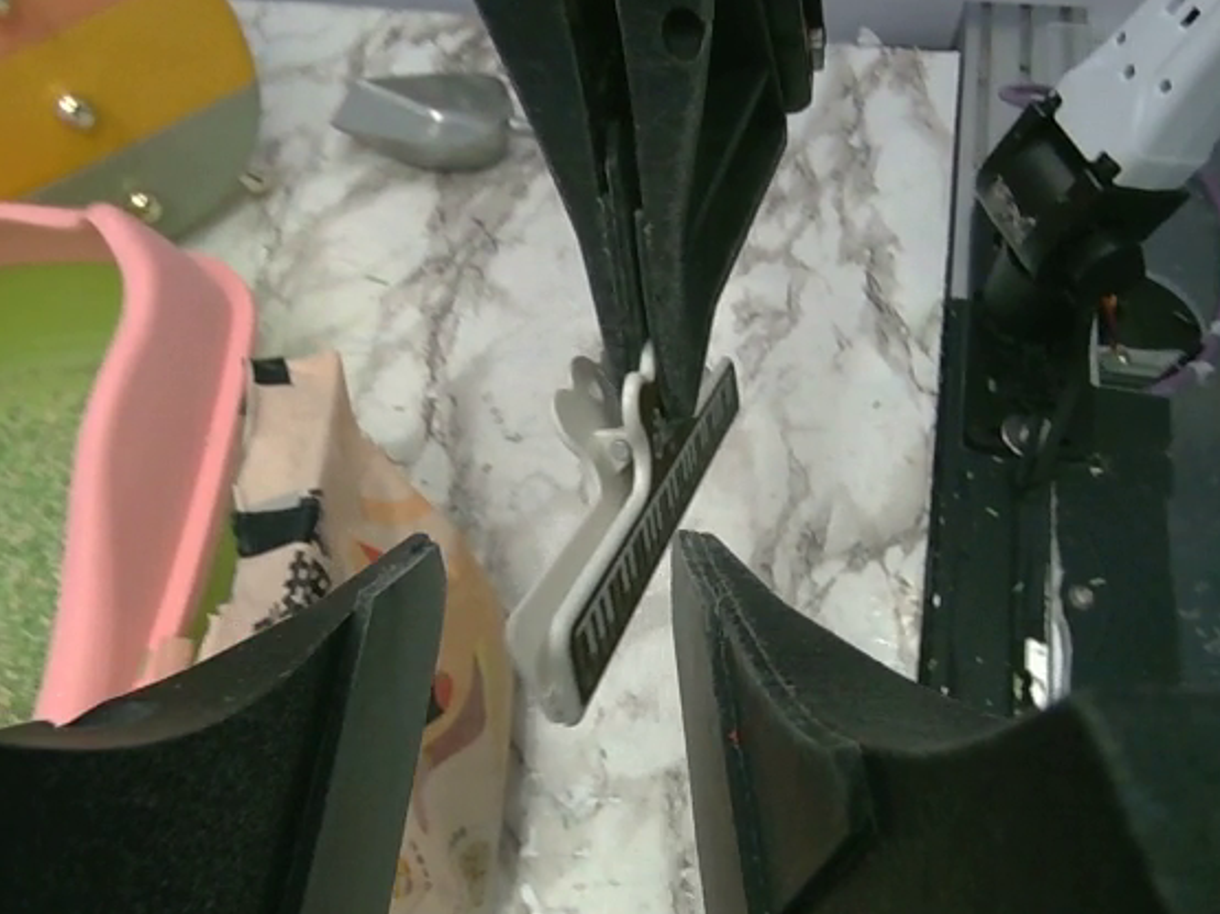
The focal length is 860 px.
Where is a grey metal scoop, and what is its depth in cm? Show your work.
Pixel: (445, 124)
Edge pixels: (429, 74), (432, 169)
Span in pixels = sqrt((432 - 429)**2 + (169 - 74)**2) = 95 px
Physical span ~ 7.5 cm
Distance from the camera = focal length * physical span / span in pixels = 860 * 7.5 / 95 = 67.9 cm
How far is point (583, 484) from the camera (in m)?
0.514
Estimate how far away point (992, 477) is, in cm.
49.5
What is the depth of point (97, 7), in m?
0.493
